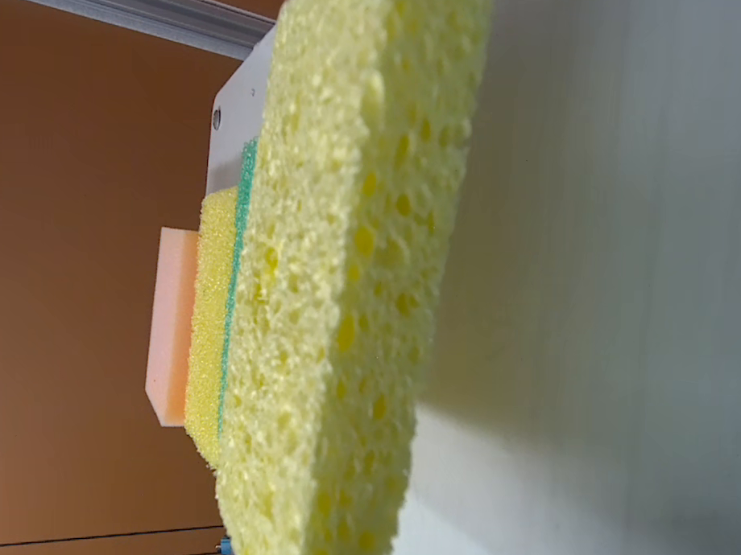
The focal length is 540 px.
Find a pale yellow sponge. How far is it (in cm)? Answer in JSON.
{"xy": [217, 227], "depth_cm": 26.0}
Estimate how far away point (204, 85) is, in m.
0.72
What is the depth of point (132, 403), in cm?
70.5
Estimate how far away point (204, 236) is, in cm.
28.1
